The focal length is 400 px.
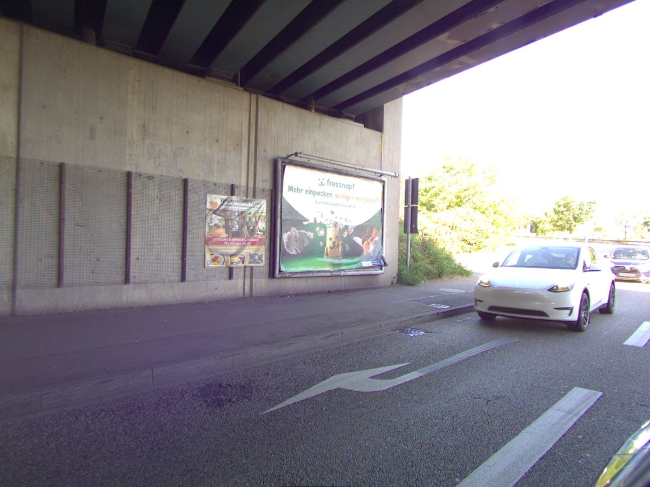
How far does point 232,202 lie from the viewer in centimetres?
867

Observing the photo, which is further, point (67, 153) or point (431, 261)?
point (431, 261)

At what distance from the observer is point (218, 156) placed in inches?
334

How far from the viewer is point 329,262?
1047 cm

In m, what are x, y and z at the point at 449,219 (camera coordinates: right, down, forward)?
(15.04, -2.79, 48.86)

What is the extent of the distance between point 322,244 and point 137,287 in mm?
4535

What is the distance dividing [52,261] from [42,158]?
1630 mm

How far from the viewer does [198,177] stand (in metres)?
8.19

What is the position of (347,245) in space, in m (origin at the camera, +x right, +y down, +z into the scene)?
(0.60, 0.06, 10.90)

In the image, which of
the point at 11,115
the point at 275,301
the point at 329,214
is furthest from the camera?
the point at 329,214

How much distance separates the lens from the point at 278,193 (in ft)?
30.7

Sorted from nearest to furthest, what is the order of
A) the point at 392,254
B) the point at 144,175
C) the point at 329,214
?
the point at 144,175, the point at 329,214, the point at 392,254

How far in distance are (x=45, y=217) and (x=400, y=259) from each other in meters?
11.0

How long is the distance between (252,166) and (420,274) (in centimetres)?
652

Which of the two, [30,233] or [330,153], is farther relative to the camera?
[330,153]

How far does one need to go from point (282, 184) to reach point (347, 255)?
8.95ft

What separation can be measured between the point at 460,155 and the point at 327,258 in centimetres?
5526

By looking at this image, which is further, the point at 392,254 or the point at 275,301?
the point at 392,254

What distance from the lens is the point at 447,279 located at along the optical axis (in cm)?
1403

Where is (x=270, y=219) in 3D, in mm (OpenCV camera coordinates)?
(-1278, -531, 9377)

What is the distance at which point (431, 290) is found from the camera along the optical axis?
11.2 m

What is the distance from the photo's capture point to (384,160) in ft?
39.3

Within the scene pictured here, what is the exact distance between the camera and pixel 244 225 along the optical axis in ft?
29.2
